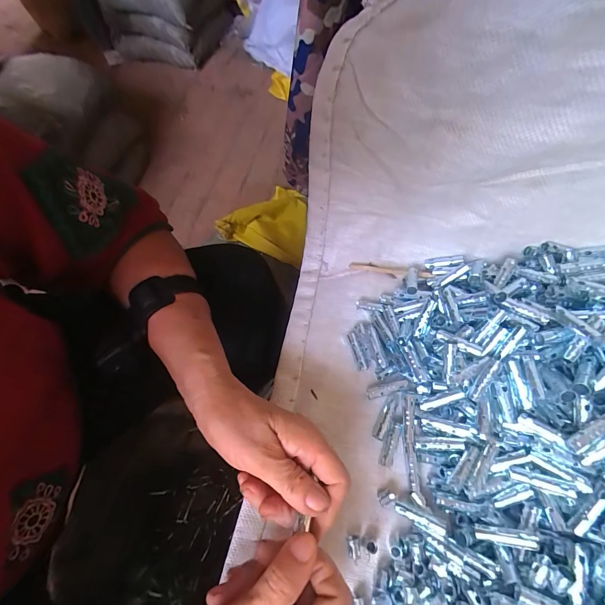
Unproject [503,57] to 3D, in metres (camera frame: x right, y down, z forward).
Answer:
(0.118, -0.144, 0.192)

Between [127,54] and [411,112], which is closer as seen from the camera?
[411,112]

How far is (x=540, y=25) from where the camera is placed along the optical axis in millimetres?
173

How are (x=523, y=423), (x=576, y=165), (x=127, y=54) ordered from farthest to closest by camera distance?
(x=127, y=54)
(x=523, y=423)
(x=576, y=165)

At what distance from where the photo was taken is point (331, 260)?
381 millimetres

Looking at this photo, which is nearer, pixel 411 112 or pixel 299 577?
pixel 299 577

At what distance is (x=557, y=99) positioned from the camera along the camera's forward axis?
7.81 inches

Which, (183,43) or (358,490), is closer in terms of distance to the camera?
(358,490)

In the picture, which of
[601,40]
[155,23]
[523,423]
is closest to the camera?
[601,40]

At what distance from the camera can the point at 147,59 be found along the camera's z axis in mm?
1942

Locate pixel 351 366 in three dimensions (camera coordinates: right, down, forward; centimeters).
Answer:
(4.9, 6.4, 32.4)

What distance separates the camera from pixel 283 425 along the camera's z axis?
222 mm

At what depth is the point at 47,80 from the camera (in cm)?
117.2

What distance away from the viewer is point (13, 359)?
0.250m

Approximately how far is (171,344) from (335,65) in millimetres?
251

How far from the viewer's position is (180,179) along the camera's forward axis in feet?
5.050

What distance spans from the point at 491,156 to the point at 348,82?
0.120 metres

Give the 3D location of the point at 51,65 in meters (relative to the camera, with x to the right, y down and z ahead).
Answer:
(-0.906, -0.856, 1.173)

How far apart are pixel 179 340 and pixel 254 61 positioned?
6.547 feet

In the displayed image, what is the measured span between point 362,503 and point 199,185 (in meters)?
1.539

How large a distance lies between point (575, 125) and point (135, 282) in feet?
1.161

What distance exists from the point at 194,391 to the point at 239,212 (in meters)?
0.796

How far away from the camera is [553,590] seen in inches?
8.25
